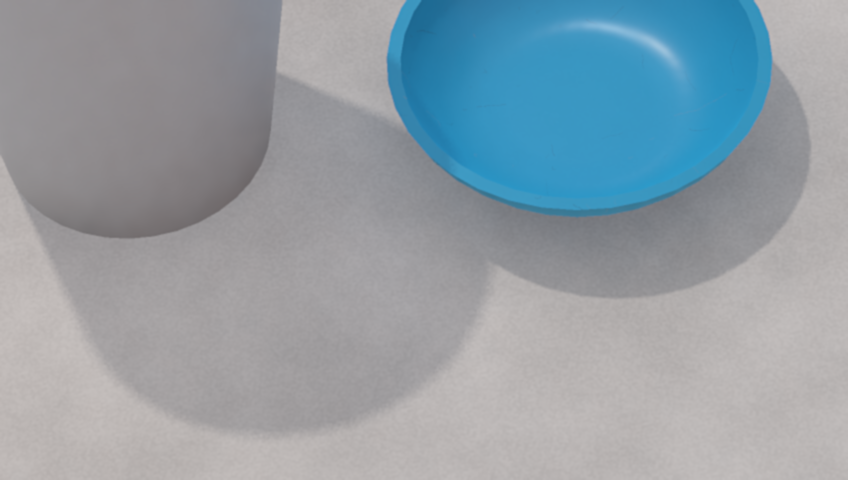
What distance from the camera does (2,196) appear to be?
745mm

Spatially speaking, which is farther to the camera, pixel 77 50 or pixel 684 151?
pixel 684 151

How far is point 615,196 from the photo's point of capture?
0.712 meters

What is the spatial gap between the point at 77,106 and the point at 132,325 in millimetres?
55

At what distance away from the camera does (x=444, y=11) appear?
75.3 cm

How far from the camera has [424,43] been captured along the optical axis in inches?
29.45

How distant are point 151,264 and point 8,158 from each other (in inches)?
1.48

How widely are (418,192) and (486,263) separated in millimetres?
24

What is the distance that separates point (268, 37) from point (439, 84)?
0.053m

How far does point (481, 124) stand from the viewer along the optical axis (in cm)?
74.6

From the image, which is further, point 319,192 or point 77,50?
point 319,192

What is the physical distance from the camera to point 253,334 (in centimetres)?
72.0

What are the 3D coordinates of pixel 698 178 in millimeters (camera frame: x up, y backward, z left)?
(13, -715, -57)

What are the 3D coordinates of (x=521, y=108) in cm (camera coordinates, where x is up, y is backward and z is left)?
(2.8, -74.9, -2.1)

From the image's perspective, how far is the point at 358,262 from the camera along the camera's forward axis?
730mm

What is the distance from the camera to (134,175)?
714 mm

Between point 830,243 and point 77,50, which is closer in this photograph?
point 77,50
